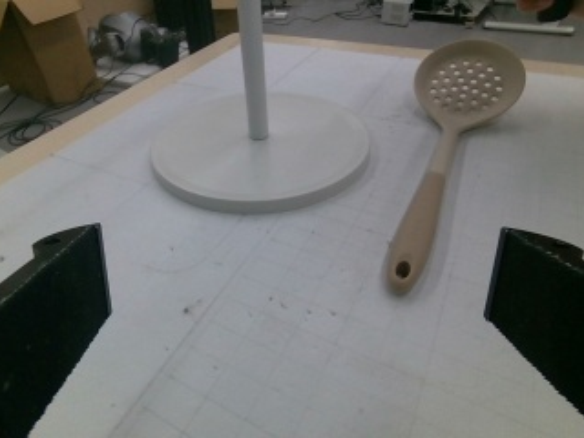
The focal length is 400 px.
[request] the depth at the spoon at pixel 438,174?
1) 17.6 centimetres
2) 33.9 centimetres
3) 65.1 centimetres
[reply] 2
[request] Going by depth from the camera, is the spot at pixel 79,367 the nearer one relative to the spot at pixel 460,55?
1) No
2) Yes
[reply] 2
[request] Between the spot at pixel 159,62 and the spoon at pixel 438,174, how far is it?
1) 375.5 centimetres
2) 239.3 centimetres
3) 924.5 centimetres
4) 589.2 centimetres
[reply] 2
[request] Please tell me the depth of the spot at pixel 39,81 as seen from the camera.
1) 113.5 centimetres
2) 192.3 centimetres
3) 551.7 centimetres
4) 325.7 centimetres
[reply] 2
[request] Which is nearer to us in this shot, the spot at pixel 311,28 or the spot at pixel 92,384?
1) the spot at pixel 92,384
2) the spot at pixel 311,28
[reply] 1
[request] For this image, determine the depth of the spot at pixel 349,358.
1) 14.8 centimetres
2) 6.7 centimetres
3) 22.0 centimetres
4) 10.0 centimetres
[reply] 3
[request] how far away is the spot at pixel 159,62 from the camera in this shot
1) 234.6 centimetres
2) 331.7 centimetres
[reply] 1
